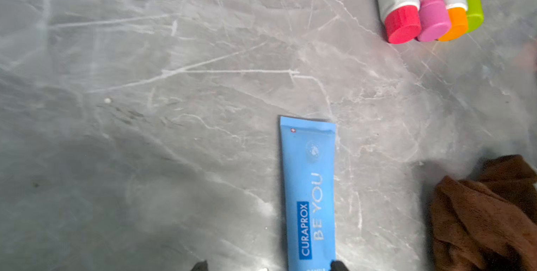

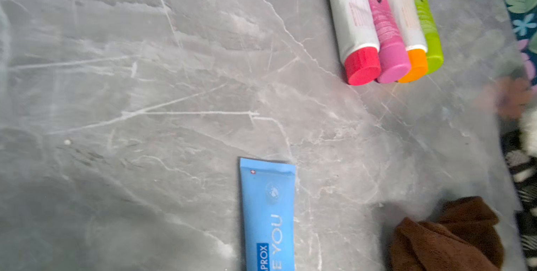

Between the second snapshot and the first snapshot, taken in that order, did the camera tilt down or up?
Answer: Down
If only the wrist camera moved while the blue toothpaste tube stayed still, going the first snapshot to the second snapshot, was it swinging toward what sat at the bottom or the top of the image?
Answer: The top
